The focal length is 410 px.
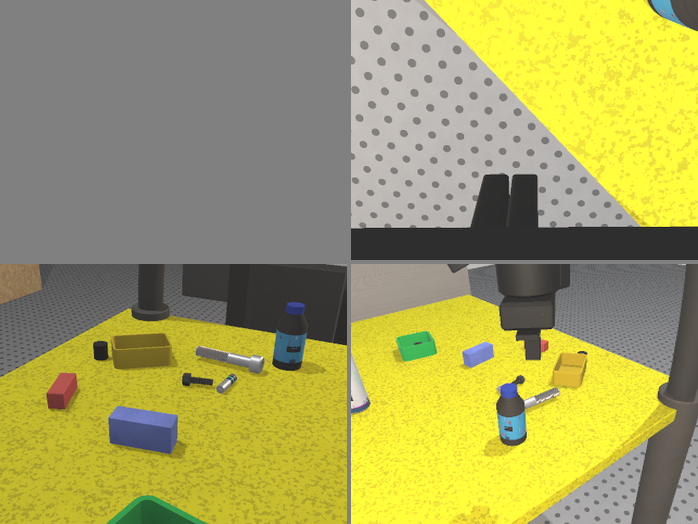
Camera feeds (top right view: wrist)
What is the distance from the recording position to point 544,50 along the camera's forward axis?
13.11 inches

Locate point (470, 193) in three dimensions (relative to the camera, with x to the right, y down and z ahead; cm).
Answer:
(-15.8, 18.5, 118.2)

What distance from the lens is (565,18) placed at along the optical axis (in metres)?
0.324

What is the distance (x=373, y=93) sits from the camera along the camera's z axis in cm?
108.8

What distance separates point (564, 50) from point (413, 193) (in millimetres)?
965

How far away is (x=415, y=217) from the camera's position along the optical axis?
48.07 inches

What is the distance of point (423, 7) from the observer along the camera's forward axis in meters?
1.005

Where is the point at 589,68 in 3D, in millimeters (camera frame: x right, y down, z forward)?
(53, -50, 336)

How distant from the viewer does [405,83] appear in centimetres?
107.4

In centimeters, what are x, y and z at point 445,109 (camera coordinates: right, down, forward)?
(-20.9, -5.3, 109.4)

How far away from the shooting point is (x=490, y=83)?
1.063 meters

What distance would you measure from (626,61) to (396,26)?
81.9cm

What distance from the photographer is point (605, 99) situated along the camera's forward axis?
345 millimetres

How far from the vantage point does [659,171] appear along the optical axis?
14.41 inches
